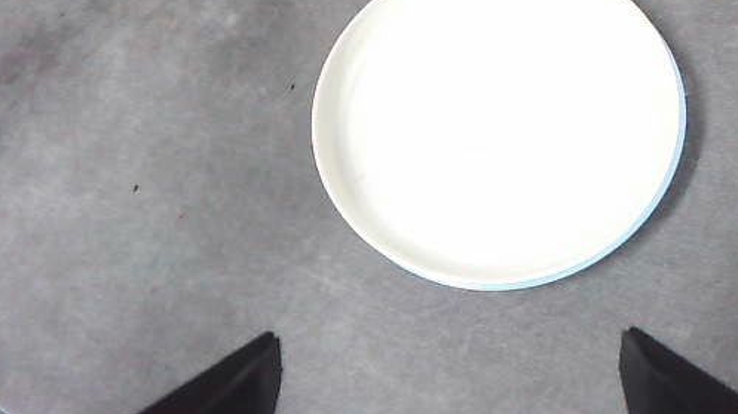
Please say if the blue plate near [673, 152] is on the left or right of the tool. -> right
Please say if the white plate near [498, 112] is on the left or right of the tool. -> right
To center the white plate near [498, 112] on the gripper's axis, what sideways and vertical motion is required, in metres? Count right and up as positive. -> 0.028, -0.027
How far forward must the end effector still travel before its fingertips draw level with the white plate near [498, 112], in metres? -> 0.283
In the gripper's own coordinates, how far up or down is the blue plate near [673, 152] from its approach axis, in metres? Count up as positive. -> -0.033
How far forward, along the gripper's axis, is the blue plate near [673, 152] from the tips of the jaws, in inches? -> 8.9
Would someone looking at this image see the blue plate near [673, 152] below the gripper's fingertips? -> no
